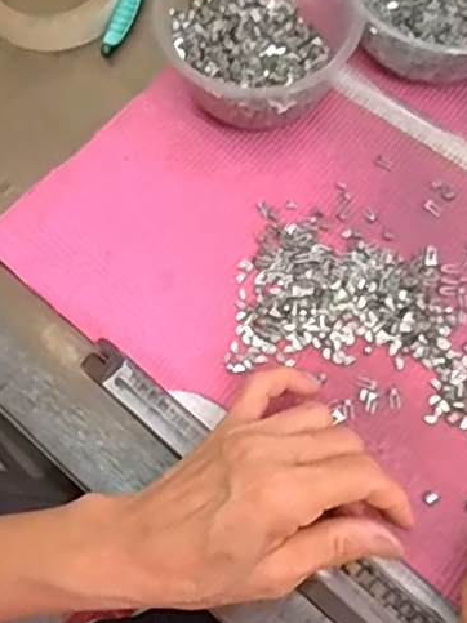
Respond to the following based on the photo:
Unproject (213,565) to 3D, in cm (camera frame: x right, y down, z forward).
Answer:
(-0.8, 10.5, 29.8)

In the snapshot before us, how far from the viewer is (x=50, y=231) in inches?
16.25

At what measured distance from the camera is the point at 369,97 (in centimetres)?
45.0

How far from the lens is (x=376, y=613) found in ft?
1.102

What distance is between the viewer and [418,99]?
0.450m

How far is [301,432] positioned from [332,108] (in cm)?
21.4

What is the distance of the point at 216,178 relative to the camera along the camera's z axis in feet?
1.415

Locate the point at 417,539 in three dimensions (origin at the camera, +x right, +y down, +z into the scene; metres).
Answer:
(0.090, 0.112, 0.355)

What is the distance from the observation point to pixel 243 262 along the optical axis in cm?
40.9

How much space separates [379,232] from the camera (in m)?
0.418

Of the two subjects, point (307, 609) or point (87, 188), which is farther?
point (87, 188)

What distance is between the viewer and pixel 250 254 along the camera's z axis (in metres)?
0.412

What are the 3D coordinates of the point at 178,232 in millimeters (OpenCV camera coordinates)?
(-32, -45, 416)

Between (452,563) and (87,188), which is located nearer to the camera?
(452,563)

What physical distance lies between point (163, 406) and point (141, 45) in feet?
0.823

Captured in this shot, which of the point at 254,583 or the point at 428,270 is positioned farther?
the point at 428,270

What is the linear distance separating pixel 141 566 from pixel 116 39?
1.105 feet

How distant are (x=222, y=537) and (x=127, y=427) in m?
0.110

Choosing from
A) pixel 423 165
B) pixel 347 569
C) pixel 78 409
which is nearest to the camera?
pixel 347 569

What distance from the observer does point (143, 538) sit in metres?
0.306

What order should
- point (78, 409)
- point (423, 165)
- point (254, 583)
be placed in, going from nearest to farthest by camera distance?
point (254, 583) < point (78, 409) < point (423, 165)

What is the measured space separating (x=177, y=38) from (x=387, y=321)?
201mm

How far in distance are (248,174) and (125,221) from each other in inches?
3.10
